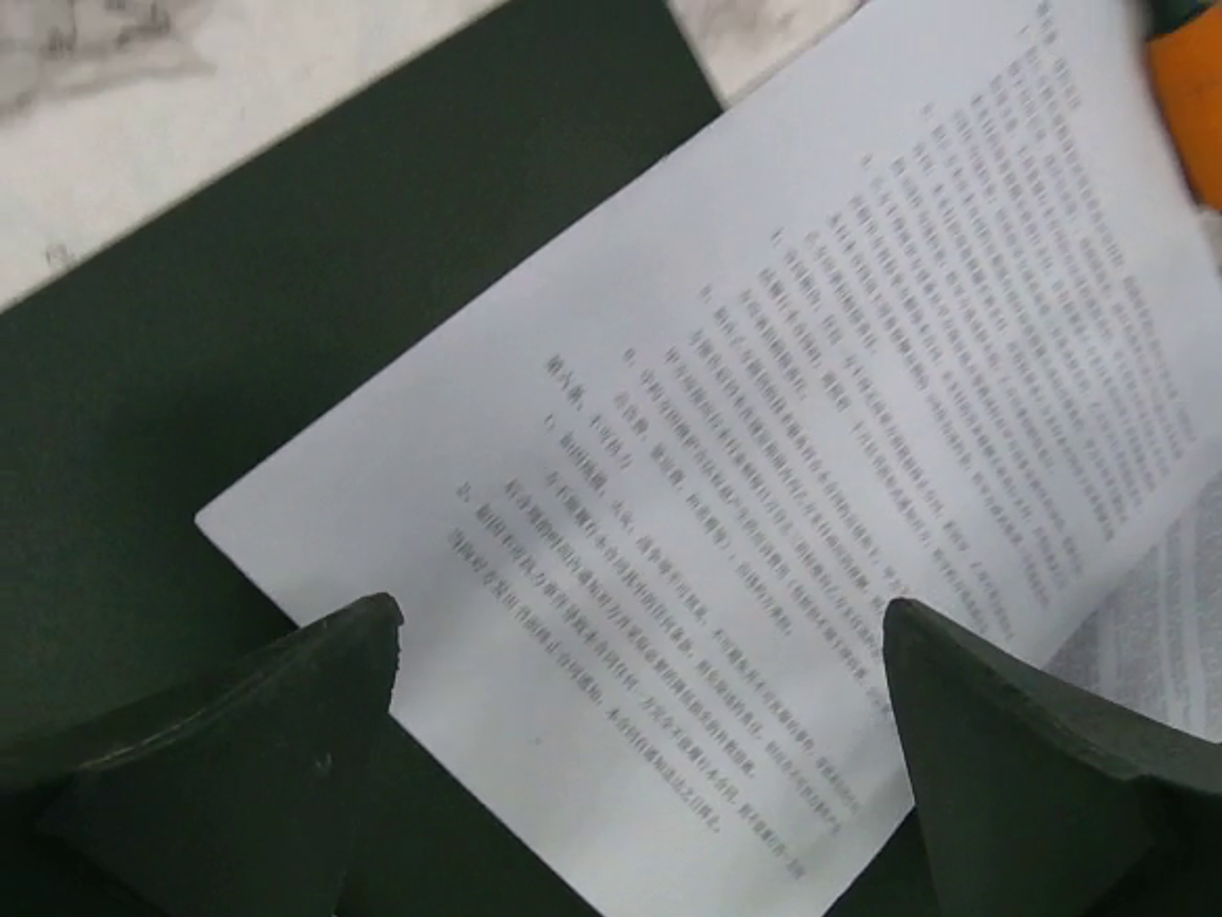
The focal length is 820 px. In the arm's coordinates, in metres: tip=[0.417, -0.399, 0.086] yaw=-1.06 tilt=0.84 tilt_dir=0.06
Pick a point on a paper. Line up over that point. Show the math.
Paper: pixel (871, 354)
Going straight down, the gripper lands at: (540, 558)
Error right in the image: about 0.100 m
Error up in the image: about 0.051 m
Image right, in the arm's axes = (cos(yaw), sin(yaw)) = (cos(-1.06), sin(-1.06)) = (0.489, -0.872)
Image up, in the arm's axes = (-sin(yaw), cos(yaw)) = (0.872, 0.489)
Move = error right * image right + error up * image up = 0.100 * (0.489, -0.872) + 0.051 * (0.872, 0.489) = (0.093, -0.062) m
Goal = tip + move = (0.417, -0.399) + (0.093, -0.062) = (0.510, -0.461) m
Distance to move = sqrt(0.093^2 + (-0.062)^2) = 0.112 m
Lined up to begin with (within 0.02 m)? 0.112 >= 0.02, so no
